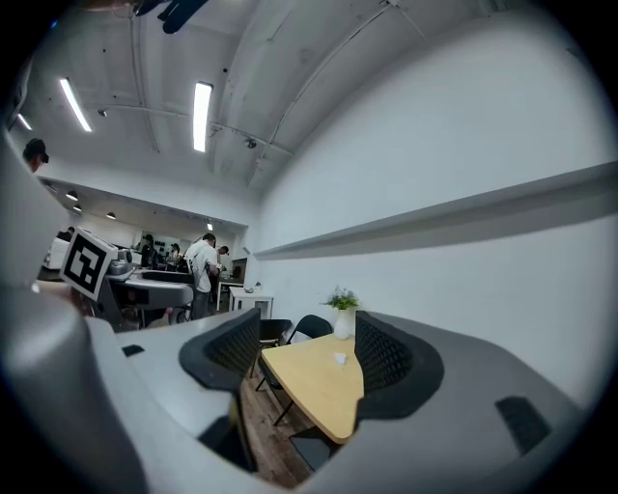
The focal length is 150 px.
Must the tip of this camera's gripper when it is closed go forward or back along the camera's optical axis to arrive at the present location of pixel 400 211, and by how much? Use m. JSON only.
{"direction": "forward", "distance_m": 0.550}

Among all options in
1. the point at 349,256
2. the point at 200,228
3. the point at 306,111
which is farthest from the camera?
the point at 200,228

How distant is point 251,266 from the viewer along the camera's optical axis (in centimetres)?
313.6

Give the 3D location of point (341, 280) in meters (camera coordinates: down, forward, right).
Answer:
(0.299, 1.111, 0.249)

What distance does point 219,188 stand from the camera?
291.4cm

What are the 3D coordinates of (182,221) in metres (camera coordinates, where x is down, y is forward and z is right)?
(-0.710, 4.031, -4.354)

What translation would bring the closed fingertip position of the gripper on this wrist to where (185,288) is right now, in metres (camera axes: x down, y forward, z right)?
(0.010, 0.050, -0.159)

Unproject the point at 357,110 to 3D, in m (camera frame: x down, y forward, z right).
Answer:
(-1.252, 1.067, 0.457)

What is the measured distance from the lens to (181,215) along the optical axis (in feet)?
13.18

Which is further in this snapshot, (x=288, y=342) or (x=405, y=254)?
(x=288, y=342)

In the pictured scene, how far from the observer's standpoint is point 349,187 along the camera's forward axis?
100.3cm

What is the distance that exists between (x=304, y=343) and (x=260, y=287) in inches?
79.67

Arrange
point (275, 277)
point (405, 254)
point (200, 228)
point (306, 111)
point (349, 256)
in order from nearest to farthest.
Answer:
point (405, 254), point (349, 256), point (306, 111), point (275, 277), point (200, 228)

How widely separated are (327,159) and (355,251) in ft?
3.07

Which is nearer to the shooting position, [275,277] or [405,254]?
[405,254]

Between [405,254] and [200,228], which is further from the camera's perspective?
[200,228]

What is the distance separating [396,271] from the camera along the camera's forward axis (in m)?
0.77

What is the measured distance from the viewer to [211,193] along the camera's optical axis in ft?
9.21

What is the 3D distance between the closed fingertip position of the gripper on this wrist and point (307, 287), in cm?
140.6

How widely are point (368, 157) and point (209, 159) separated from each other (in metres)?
3.38

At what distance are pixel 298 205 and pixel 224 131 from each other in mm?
1867

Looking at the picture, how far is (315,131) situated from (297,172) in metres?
0.64

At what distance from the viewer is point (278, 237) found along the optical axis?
1938 millimetres

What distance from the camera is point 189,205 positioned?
2518 millimetres

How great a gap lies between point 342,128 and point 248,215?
2725 millimetres

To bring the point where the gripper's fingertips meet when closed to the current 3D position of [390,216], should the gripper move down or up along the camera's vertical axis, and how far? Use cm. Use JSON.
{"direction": "up", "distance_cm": 18.7}

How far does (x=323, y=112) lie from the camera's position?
1502 millimetres
